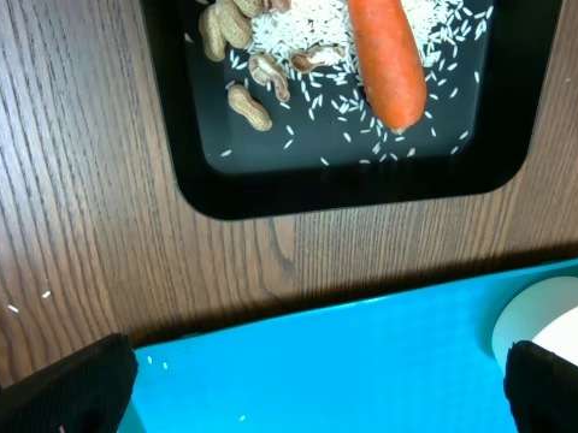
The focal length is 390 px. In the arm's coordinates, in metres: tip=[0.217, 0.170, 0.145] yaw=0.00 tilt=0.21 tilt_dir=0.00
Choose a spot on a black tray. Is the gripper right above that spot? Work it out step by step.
Black tray: pixel (270, 181)
Going straight down, the gripper lands at: (266, 163)
Error right in the picture ≈ 0.002 m
Error up in the picture ≈ -0.009 m
Picture right, in the arm's axes = (cos(yaw), sin(yaw)) = (cos(0.00), sin(0.00)) = (1.000, 0.000)
Picture up, in the arm's axes = (-sin(yaw), cos(yaw)) = (0.000, 1.000)
Move = error right × picture right + error up × picture up = 0.002 × (1.000, 0.000) + (-0.009) × (0.000, 1.000) = (0.002, -0.009) m
Goal = tip + move = (0.217, 0.170) + (0.002, -0.009) = (0.219, 0.161) m
Length of the move = √(0.002² + (-0.009)²) = 0.009 m
Lined up (within 0.02 m)? 0.009 < 0.02, so yes
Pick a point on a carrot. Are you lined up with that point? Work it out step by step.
Carrot: pixel (388, 53)
Going straight down, the gripper lands at: (266, 163)
Error right in the picture ≈ 0.059 m
Error up in the picture ≈ 0.061 m
Picture right, in the arm's axes = (cos(yaw), sin(yaw)) = (cos(0.00), sin(0.00)) = (1.000, 0.000)
Picture up, in the arm's axes = (-sin(yaw), cos(yaw)) = (0.000, 1.000)
Move = error right × picture right + error up × picture up = 0.059 × (1.000, 0.000) + 0.061 × (0.000, 1.000) = (0.059, 0.061) m
Goal = tip + move = (0.217, 0.170) + (0.059, 0.061) = (0.276, 0.231) m
Length of the move = √(0.059² + 0.061²) = 0.085 m
Lined up (within 0.02 m)? 0.085 ≥ 0.02, so no
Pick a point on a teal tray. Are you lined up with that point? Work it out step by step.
Teal tray: pixel (377, 365)
Going straight down, the gripper lands at: (266, 163)
Error right in the picture ≈ 0.082 m
Error up in the picture ≈ -0.178 m
Picture right, in the arm's axes = (cos(yaw), sin(yaw)) = (cos(0.00), sin(0.00)) = (1.000, 0.000)
Picture up, in the arm's axes = (-sin(yaw), cos(yaw)) = (0.000, 1.000)
Move = error right × picture right + error up × picture up = 0.082 × (1.000, 0.000) + (-0.178) × (0.000, 1.000) = (0.082, -0.178) m
Goal = tip + move = (0.217, 0.170) + (0.082, -0.178) = (0.299, -0.008) m
Length of the move = √(0.082² + (-0.178)²) = 0.196 m
Lined up (within 0.02 m)? 0.196 ≥ 0.02, so no
